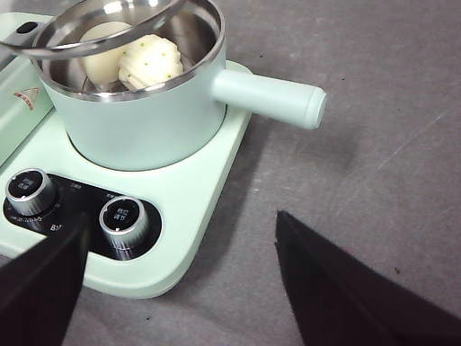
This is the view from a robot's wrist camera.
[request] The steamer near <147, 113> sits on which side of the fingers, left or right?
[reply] left
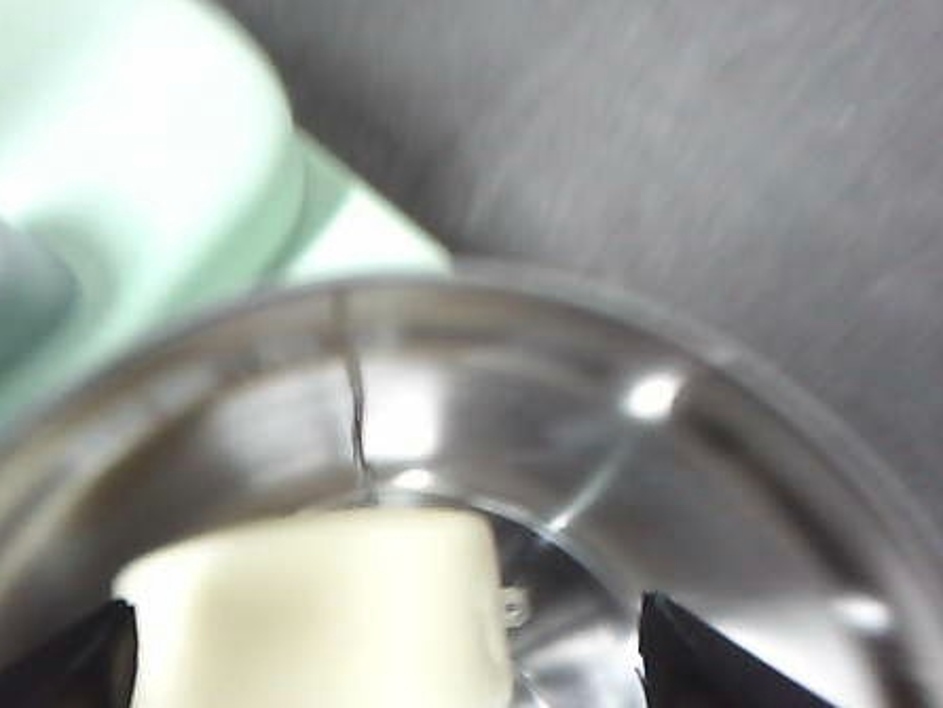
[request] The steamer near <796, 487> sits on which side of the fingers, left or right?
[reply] right
